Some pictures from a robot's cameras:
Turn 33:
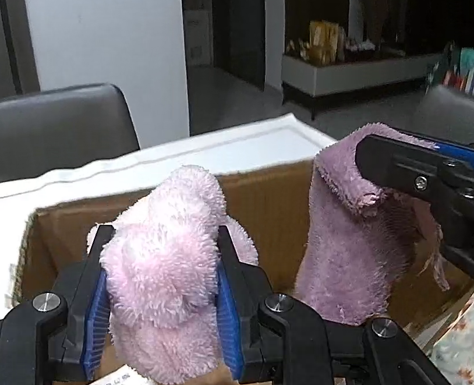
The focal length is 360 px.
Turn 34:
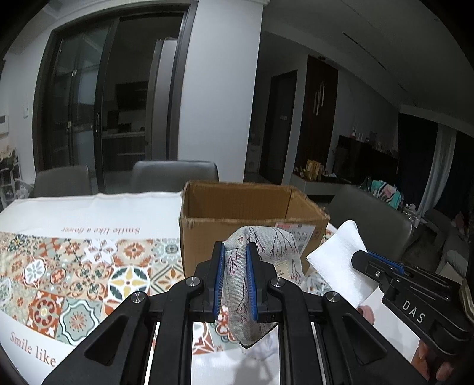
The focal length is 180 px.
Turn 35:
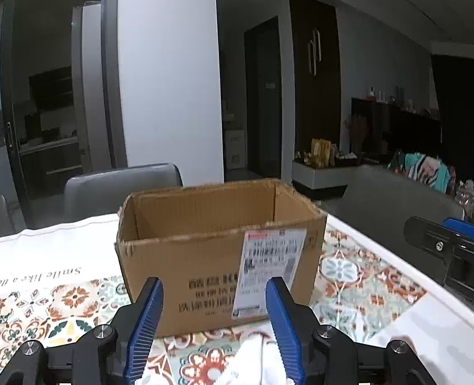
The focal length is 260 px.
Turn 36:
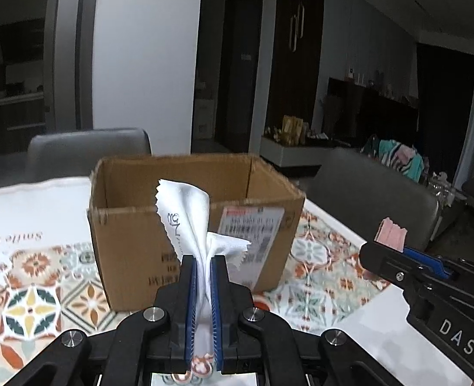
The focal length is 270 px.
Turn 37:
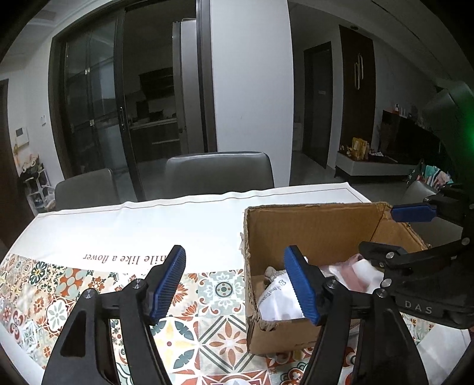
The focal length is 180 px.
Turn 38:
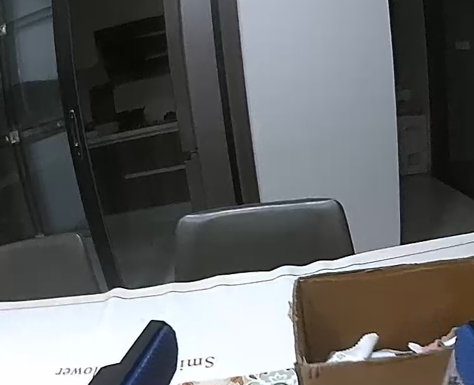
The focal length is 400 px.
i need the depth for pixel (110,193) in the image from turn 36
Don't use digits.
Thirty-five centimetres.
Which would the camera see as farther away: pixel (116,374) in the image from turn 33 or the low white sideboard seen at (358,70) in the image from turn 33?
The low white sideboard seen at (358,70) in the image from turn 33.
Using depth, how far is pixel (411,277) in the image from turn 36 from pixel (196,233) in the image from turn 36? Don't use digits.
Twelve centimetres.
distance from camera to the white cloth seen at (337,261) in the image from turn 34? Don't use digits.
Sixteen centimetres.
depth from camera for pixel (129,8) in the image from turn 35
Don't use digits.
One hundred nine centimetres.
